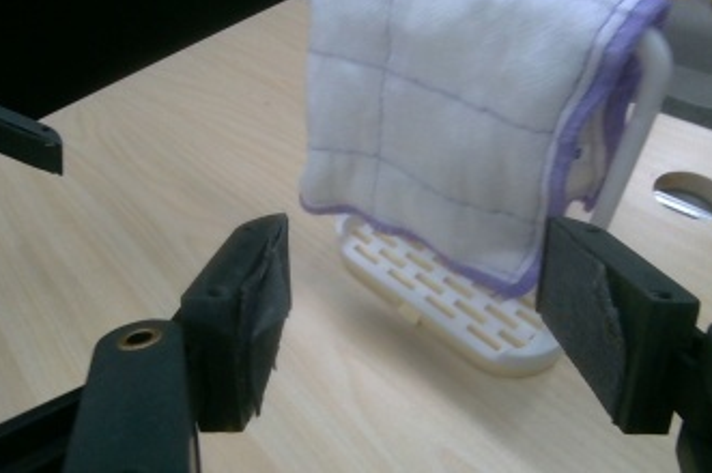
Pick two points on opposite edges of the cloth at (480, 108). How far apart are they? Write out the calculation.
True span ≈ 13.3 cm
Opposite edges: (310, 45), (610, 156)
Apparent span = √((610 - 310)² + (156 - 45)²) = 320 px
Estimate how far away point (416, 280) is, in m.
0.302
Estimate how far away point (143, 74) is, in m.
0.547
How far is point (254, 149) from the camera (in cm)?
43.0
